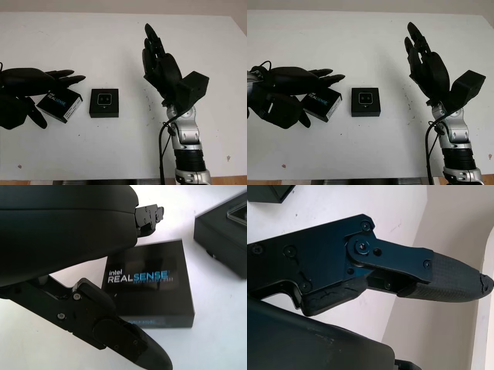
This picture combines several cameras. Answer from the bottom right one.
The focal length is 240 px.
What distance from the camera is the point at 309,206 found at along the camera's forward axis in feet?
1.02

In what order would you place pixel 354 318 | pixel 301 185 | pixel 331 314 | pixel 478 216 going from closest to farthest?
1. pixel 301 185
2. pixel 331 314
3. pixel 354 318
4. pixel 478 216

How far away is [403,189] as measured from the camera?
2.301 ft

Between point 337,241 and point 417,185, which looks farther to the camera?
point 417,185

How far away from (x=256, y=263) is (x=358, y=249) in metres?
0.03

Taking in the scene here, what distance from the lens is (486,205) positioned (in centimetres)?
109.4

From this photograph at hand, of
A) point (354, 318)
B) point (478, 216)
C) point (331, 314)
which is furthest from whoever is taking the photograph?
point (478, 216)

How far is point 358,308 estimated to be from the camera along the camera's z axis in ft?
1.73

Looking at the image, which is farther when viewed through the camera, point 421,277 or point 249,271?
point 421,277

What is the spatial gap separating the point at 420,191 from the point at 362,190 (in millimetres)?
537

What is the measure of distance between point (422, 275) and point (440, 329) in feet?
2.42

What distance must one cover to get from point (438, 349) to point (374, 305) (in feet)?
0.92

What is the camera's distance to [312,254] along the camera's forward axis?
0.08 metres

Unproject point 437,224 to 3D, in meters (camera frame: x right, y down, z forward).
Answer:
(0.310, -0.244, 1.100)

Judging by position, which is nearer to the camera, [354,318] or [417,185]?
[354,318]

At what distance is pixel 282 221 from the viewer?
272 millimetres

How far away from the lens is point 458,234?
3.455 ft

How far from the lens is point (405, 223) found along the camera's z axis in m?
0.78

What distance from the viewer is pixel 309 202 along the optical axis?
311 mm

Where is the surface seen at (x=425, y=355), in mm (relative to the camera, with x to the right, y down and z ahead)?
(175, 248, 743)

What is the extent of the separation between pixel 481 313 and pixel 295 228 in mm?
633

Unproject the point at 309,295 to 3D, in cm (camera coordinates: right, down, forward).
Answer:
(-2.1, 0.6, 8.2)

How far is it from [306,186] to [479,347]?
613 millimetres
